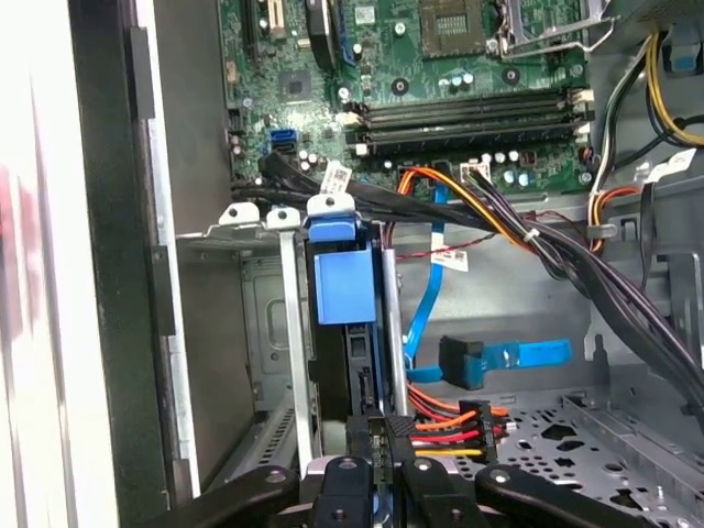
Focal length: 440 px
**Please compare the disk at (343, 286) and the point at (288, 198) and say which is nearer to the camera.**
The disk at (343, 286)

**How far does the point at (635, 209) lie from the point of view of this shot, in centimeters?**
About 24.5 centimeters

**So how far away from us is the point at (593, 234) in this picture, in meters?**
About 0.272 meters

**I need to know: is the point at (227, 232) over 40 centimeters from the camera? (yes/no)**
No

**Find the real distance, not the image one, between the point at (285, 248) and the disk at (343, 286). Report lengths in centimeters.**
About 2.6 centimeters

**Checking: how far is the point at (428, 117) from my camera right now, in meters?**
About 0.288 meters

